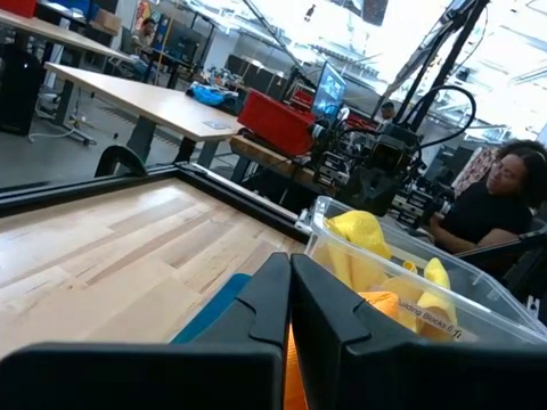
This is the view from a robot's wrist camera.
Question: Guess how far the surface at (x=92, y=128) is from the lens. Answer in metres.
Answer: 3.94 m.

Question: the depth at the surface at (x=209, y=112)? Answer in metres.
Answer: 2.45 m.

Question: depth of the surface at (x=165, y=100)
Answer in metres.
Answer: 2.07 m.

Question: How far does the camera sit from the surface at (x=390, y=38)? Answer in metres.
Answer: 4.67 m.

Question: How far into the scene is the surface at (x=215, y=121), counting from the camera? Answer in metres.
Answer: 2.15 m.

